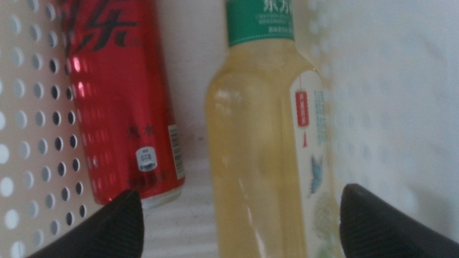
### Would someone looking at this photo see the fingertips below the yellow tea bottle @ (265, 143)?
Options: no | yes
yes

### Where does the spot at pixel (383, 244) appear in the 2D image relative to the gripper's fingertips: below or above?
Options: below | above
below

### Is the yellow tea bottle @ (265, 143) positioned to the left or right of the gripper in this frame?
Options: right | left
right

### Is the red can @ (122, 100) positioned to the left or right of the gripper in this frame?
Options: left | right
left

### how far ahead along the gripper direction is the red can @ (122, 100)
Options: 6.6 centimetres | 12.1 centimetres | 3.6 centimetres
6.6 centimetres

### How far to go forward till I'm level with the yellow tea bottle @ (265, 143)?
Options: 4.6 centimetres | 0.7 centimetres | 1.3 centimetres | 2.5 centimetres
4.6 centimetres

